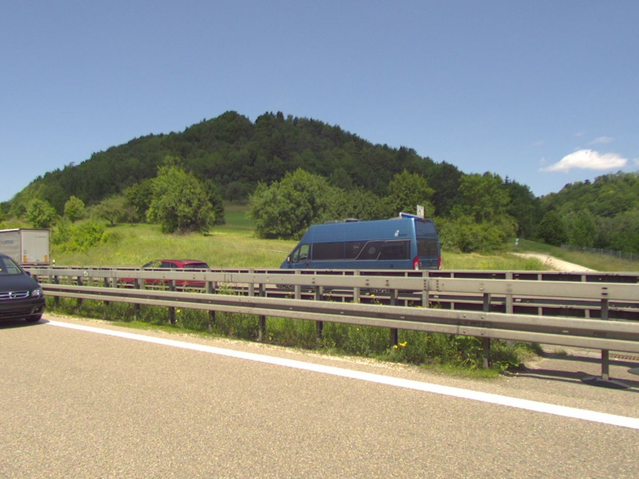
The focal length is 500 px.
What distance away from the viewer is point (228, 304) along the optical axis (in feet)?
29.5

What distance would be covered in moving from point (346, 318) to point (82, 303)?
7.98 m

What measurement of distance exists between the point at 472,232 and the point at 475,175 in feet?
204

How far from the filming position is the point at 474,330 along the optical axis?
6448 millimetres

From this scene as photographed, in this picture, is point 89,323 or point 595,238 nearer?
point 89,323

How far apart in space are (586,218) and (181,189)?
59.5 m

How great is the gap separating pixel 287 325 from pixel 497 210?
67921 millimetres

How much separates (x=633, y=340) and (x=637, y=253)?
87.2 m

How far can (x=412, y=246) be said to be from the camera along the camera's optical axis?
16395mm

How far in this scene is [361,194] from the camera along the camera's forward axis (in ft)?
235

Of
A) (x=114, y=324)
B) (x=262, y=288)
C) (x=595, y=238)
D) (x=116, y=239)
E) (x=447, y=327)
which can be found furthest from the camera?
(x=595, y=238)

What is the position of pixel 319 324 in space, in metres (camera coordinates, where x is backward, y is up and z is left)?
(-8.87, -1.47, 0.01)

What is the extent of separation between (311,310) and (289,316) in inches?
16.0

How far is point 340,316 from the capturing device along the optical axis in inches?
299

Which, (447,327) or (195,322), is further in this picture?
(195,322)

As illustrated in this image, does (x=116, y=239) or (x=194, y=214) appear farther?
(x=194, y=214)

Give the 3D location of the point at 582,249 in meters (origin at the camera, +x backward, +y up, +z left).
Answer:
(-75.14, -1.47, -37.05)

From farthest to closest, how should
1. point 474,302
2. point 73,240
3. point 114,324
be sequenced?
point 73,240 > point 114,324 > point 474,302

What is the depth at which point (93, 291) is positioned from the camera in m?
11.7

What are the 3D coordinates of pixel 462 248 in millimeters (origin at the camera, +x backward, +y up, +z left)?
(-17489, -303, -4798)

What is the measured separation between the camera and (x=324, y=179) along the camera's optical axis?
264ft

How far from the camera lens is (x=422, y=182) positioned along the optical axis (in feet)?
224

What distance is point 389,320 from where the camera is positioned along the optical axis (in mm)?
7126
